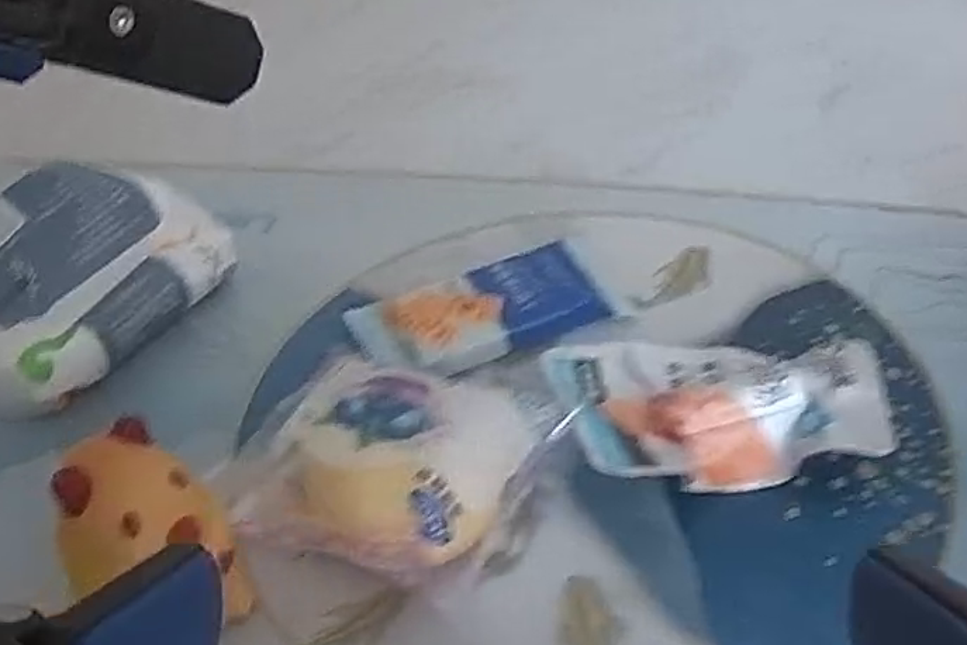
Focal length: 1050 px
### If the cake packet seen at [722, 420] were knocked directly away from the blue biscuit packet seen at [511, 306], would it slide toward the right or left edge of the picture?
right

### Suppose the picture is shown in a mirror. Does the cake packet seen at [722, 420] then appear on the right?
no

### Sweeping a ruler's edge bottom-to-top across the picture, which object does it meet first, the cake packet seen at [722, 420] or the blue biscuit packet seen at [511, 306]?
the cake packet

